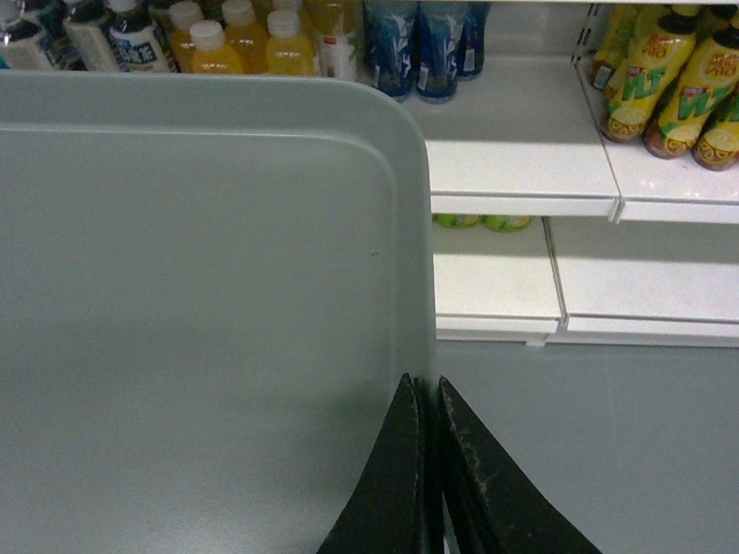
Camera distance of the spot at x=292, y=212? I'd say 13.8 centimeters.
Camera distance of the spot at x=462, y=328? I'd say 87.2 centimeters.
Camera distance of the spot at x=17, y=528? I'd say 9.4 centimeters.
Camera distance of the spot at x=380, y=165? I'd say 14.4 centimeters.
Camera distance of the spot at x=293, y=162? I'd say 14.7 centimeters.
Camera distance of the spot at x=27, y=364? I'd say 11.2 centimeters.
